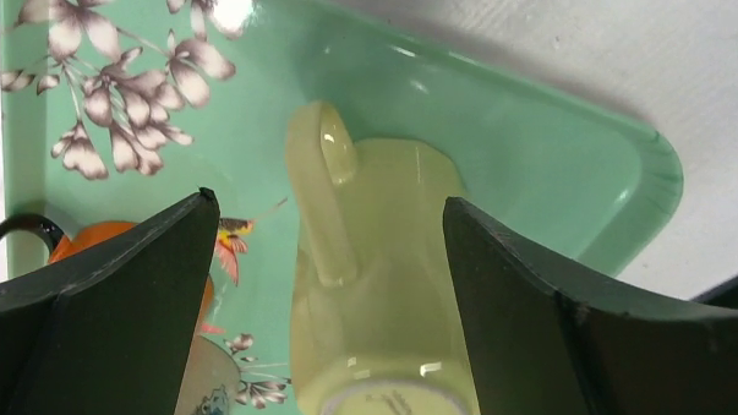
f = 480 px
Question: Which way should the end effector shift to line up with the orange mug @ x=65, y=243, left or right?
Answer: Left, judging by the image.

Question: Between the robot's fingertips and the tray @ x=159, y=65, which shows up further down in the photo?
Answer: The robot's fingertips are further down in the photo.

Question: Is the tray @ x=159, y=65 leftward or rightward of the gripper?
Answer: Going by the photo, left.

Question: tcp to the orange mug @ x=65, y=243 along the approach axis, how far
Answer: Roughly 3.9 cm.

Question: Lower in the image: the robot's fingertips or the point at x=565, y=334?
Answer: In the image, the point at x=565, y=334 appears lower than the robot's fingertips.

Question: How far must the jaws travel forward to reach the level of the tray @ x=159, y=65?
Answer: Around 8.2 cm forward.

